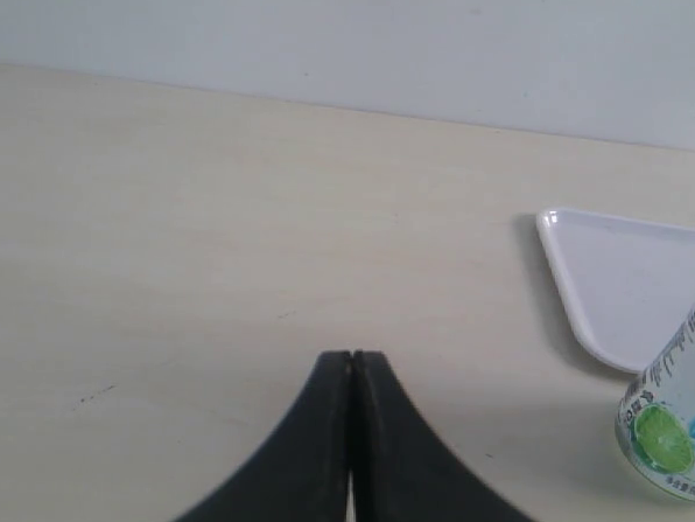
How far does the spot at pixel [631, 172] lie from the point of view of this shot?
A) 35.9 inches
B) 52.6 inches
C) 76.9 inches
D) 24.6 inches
D)

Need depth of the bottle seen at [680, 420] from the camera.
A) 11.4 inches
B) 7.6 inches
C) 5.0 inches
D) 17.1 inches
A)

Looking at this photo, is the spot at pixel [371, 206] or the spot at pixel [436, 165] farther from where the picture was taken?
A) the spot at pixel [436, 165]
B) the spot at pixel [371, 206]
A)

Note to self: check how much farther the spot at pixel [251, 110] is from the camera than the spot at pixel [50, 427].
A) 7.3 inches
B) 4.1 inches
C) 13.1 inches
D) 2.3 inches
C)

